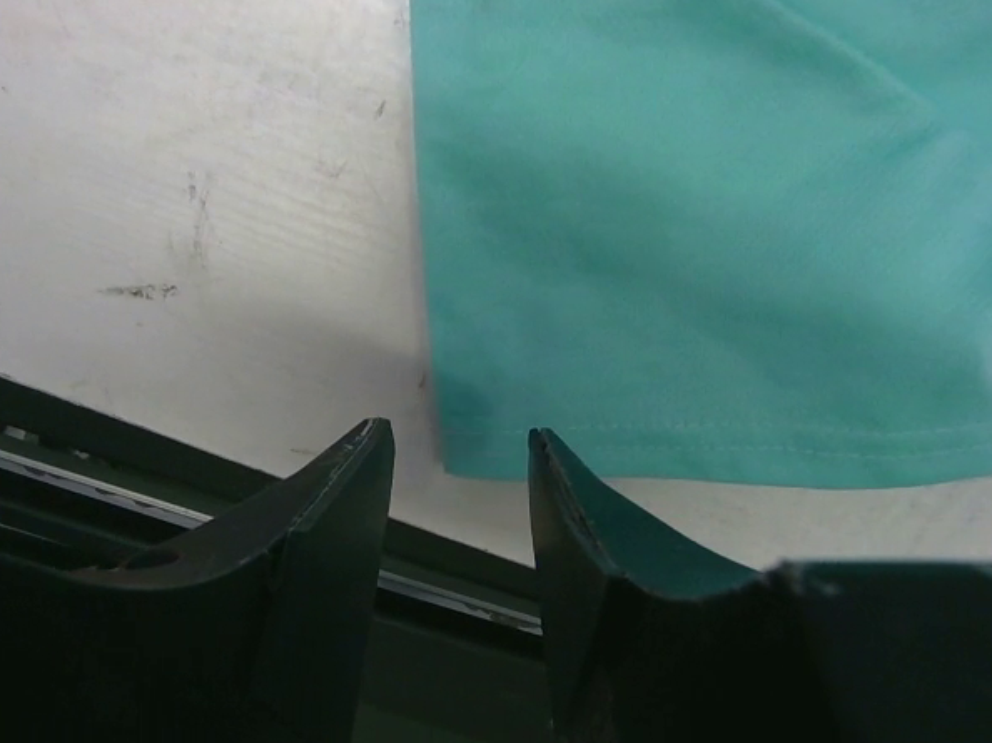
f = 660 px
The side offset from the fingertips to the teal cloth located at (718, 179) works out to 60 mm right.
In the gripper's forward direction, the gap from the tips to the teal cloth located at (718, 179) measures 48 mm.
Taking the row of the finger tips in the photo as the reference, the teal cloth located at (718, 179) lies above it.
